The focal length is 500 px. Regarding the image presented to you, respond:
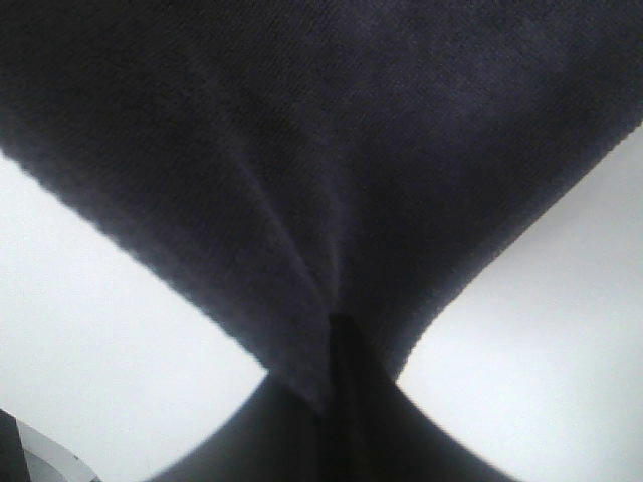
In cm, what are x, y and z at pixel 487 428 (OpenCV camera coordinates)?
(7.0, 8.7, 21.5)

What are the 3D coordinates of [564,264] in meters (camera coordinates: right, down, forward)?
(0.083, 0.014, 0.174)

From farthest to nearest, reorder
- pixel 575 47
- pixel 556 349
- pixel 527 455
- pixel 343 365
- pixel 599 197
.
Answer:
pixel 527 455 > pixel 556 349 > pixel 599 197 > pixel 575 47 > pixel 343 365

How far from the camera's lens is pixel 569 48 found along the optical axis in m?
0.135

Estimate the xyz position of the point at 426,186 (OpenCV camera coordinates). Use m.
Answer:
(0.030, -0.011, 0.145)

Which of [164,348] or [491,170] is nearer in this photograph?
[491,170]

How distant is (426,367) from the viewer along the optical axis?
0.673 ft

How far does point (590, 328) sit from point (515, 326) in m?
0.025

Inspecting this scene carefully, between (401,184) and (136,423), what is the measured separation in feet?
0.635

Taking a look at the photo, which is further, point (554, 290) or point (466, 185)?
point (554, 290)

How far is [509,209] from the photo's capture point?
14.3cm

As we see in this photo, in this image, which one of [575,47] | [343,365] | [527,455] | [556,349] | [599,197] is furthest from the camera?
[527,455]

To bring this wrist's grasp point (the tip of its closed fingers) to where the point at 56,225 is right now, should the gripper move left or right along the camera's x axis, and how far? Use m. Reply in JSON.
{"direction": "left", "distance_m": 0.106}

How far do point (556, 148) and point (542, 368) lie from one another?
0.096m

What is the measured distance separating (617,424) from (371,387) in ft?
0.553

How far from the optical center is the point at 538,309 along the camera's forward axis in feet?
0.603

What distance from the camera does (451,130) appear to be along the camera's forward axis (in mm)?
143

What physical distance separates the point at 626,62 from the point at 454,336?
0.362ft

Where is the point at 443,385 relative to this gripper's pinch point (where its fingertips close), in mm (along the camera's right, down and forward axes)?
(50, 35, 88)

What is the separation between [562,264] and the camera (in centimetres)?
17.4

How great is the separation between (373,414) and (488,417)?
6.20 inches

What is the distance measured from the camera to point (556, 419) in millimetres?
206

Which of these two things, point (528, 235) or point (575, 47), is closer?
point (575, 47)

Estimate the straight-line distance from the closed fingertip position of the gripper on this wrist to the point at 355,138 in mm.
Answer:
61

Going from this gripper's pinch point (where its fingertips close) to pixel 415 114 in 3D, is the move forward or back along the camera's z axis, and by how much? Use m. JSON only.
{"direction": "forward", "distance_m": 0.023}

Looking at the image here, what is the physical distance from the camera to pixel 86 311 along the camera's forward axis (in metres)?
0.223

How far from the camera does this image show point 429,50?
0.140 m
